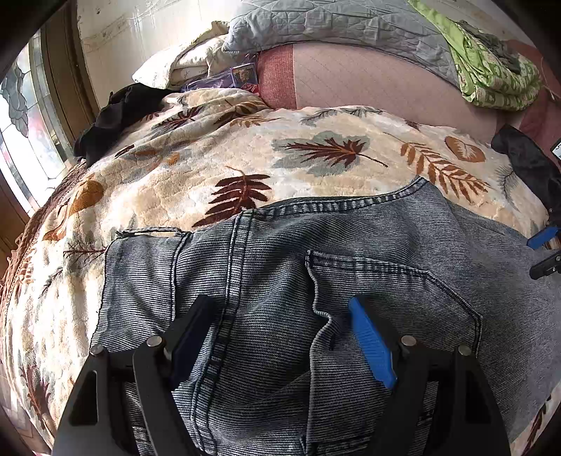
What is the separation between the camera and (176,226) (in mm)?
190

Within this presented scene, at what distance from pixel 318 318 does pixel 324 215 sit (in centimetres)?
7.0

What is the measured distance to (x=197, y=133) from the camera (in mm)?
326

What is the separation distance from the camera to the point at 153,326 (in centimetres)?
10.1

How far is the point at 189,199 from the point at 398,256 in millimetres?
202

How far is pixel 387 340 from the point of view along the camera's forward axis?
72 mm

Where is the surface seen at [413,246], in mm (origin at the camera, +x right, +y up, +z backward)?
(98, -4, -136)

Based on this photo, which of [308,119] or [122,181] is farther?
[308,119]

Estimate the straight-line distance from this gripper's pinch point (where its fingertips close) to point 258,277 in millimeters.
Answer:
25

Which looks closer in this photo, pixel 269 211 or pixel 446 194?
pixel 269 211

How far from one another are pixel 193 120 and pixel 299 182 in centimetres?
31.3

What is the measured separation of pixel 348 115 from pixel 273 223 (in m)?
0.34

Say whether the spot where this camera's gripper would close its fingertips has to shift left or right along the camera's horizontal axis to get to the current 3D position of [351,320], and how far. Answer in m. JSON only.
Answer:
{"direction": "right", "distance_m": 0.038}

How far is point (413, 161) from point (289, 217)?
230mm

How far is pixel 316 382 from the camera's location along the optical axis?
86 mm

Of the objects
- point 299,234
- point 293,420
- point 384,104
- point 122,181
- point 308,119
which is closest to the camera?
point 293,420

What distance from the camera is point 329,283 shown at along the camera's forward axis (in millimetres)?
118

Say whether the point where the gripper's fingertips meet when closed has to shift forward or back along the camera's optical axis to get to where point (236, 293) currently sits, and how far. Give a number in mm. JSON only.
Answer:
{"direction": "back", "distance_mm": 20}

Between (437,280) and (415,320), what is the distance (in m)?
0.04

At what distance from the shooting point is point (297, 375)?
0.296ft

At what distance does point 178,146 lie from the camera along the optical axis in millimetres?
310

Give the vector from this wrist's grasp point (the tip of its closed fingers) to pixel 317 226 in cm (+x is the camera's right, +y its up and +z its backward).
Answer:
(2.4, 4.4, -0.5)

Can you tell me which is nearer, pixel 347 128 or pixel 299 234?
pixel 299 234

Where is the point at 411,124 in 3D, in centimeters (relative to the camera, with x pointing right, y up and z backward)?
(29.5, 26.0, -36.3)

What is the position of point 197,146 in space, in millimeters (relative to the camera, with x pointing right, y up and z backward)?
(-124, 141, -285)

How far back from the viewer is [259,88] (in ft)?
1.46

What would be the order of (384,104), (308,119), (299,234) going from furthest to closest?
(384,104)
(308,119)
(299,234)
